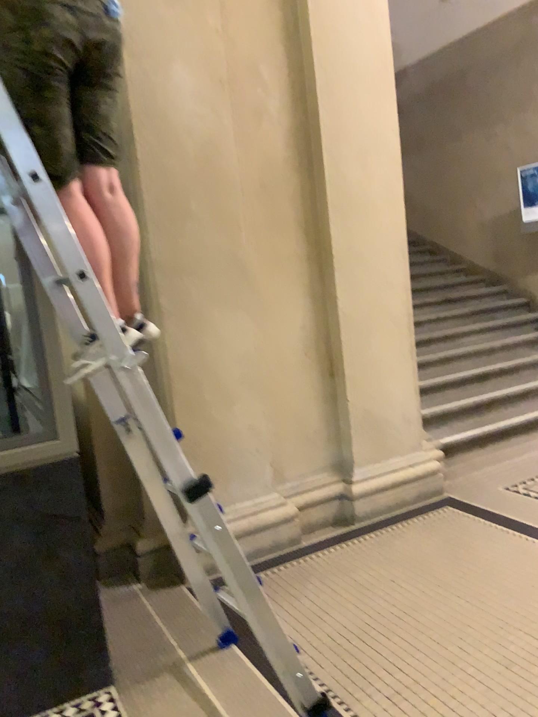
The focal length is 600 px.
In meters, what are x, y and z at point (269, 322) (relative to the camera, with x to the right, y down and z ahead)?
(-0.01, -0.20, 3.41)

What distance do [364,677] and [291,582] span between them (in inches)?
30.2

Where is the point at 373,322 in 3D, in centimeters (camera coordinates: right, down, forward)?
(63, -21, 365)

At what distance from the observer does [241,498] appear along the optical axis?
10.9ft

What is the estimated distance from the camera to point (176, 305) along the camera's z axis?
10.0ft

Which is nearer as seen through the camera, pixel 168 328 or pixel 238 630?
pixel 238 630

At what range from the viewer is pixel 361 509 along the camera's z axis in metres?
3.61

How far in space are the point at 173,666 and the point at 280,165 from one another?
258cm

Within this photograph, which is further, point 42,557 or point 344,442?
point 344,442

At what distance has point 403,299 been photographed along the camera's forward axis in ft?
12.4

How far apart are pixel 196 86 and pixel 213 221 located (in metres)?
0.68

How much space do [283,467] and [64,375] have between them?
68.9 inches

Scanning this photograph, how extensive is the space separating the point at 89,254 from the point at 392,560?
2.19 metres

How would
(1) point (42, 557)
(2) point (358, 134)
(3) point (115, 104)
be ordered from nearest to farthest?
1. (3) point (115, 104)
2. (1) point (42, 557)
3. (2) point (358, 134)

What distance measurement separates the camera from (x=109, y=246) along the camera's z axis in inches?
71.6

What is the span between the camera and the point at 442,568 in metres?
2.90

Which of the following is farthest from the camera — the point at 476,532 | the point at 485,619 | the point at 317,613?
the point at 476,532

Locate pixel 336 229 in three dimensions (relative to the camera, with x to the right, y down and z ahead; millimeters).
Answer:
(386, -739, 3477)

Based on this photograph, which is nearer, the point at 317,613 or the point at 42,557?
the point at 42,557

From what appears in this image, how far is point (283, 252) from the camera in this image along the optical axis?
3445mm

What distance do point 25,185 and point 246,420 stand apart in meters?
1.90

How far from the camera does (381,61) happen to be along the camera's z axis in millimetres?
3561

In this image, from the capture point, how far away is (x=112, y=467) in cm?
329
